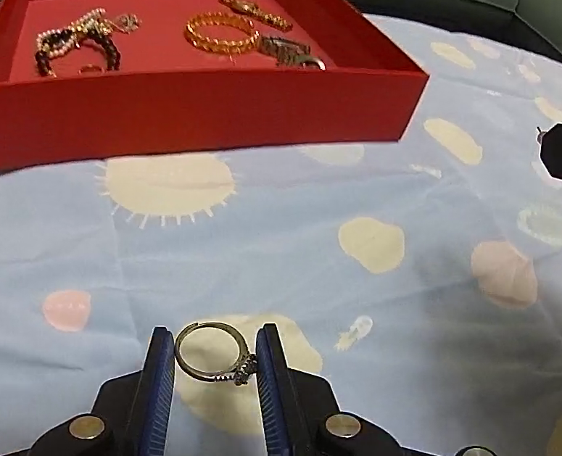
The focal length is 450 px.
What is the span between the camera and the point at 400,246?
0.704 feet

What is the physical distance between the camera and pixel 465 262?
218 millimetres

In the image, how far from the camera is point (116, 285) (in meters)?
0.166

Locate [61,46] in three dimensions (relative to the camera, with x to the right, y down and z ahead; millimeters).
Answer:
(-146, -126, 262)

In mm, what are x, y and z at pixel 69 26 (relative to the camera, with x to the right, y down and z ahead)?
(-148, -147, 274)

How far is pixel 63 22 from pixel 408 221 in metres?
0.292

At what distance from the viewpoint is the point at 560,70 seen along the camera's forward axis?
0.513 metres

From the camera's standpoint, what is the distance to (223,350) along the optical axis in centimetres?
15.7

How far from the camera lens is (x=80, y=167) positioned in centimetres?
20.1

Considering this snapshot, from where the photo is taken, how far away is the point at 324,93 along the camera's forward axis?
225mm

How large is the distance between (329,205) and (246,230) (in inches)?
1.85

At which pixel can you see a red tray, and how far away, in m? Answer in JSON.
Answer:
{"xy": [202, 110], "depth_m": 0.207}

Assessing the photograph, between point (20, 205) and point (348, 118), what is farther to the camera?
point (348, 118)

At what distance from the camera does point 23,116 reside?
17.1cm

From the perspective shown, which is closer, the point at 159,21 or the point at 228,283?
the point at 228,283

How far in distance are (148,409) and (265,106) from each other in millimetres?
167

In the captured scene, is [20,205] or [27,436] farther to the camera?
[20,205]

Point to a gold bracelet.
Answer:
(220, 31)

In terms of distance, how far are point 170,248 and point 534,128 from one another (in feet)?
1.116
